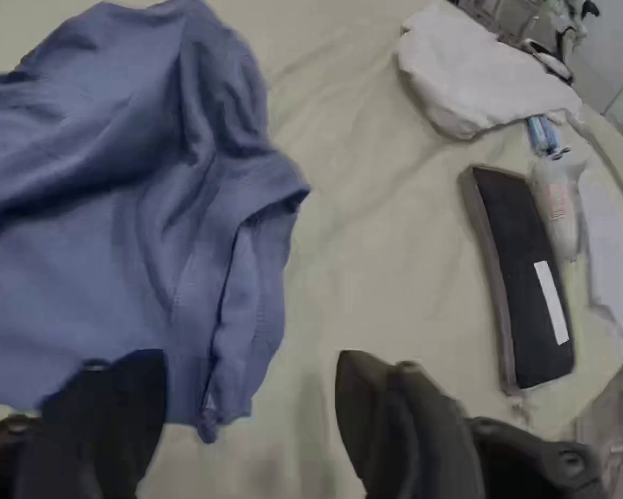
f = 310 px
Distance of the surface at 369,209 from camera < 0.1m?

no

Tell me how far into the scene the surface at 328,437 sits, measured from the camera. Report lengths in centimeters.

approx. 12.6cm

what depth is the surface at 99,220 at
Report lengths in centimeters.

approx. 16.2cm

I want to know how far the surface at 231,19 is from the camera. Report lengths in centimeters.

approx. 25.6cm

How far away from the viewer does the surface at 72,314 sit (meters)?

approx. 0.140m

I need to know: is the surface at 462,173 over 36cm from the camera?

no

